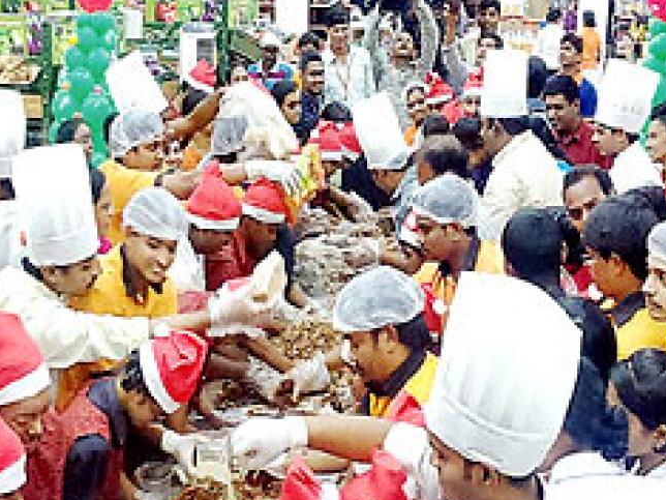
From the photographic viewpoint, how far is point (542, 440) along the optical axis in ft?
5.39

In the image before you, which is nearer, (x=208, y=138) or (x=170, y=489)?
(x=170, y=489)

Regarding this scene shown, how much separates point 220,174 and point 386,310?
189 centimetres

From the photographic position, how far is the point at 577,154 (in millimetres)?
5497

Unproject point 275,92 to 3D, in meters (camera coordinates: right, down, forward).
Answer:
(-0.36, -0.97, 6.44)

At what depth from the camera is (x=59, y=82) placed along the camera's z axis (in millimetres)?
6045

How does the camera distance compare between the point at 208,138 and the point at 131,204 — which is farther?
the point at 208,138

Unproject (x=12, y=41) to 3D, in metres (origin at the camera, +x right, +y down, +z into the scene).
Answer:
(-1.99, -1.29, 6.38)

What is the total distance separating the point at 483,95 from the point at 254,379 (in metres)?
2.18

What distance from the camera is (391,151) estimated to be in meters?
5.08

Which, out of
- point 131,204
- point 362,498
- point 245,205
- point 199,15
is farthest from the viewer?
point 199,15

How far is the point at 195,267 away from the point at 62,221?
37.6 inches

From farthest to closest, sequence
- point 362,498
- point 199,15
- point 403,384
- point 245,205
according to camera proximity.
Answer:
point 199,15
point 245,205
point 403,384
point 362,498

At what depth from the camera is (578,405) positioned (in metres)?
2.21

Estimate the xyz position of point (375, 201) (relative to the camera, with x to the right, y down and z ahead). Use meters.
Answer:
(0.24, -0.27, 5.91)

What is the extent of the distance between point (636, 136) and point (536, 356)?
3.47m

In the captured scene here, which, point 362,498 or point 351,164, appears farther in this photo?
point 351,164

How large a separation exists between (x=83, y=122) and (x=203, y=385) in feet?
5.88

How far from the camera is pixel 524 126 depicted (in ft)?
17.0

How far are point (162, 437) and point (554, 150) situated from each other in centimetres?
325

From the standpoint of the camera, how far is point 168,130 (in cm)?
582

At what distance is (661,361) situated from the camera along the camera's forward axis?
2.15 metres

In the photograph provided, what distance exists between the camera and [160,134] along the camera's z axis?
4409mm
